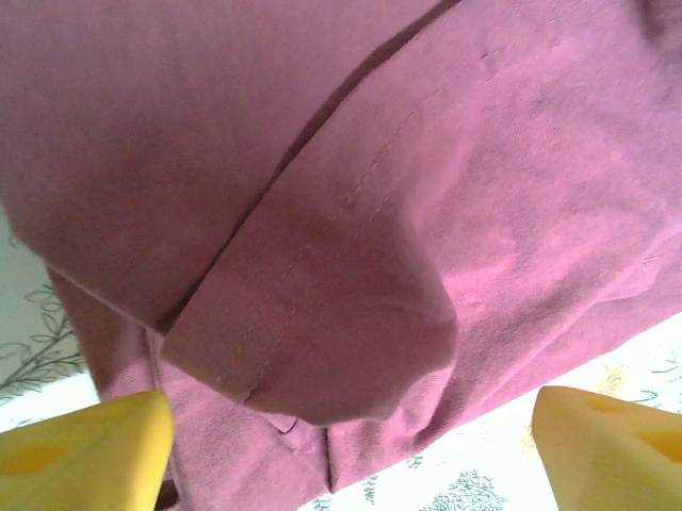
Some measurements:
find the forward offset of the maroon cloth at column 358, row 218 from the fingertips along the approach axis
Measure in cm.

2.1cm

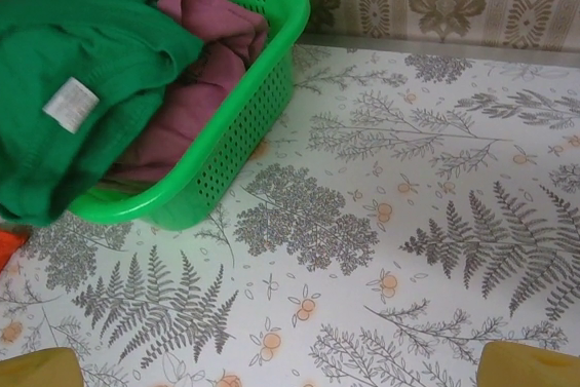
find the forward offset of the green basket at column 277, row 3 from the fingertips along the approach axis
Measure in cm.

32.4cm

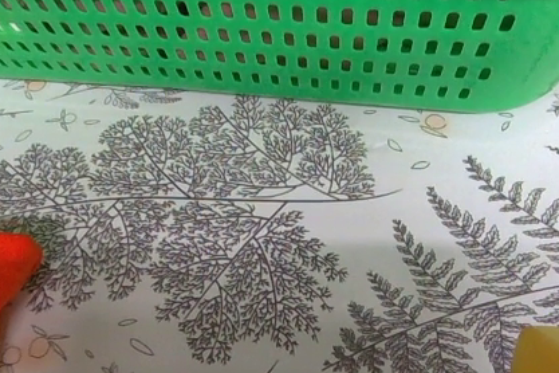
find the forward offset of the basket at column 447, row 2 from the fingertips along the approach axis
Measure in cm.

7.8cm

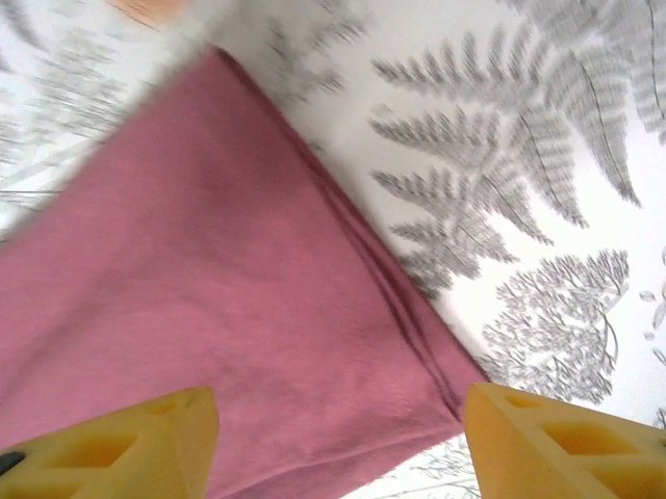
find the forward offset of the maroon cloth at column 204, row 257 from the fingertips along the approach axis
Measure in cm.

7.9cm

